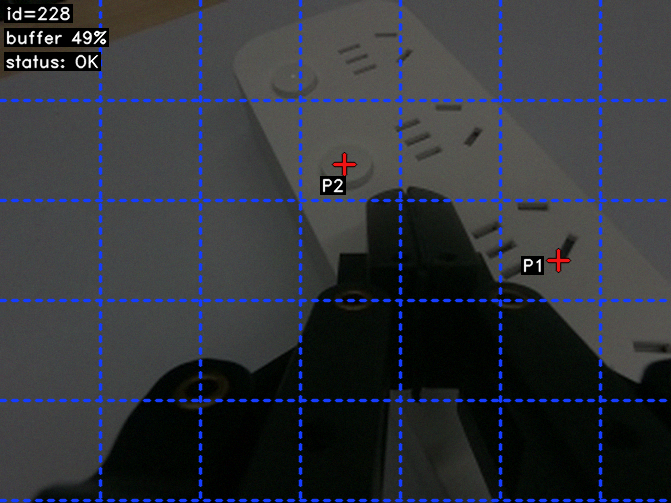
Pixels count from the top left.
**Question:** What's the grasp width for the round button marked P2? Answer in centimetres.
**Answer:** 1.4 cm

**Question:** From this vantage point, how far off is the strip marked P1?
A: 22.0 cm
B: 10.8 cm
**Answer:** B

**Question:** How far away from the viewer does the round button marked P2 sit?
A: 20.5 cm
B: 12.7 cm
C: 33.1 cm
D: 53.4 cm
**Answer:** B

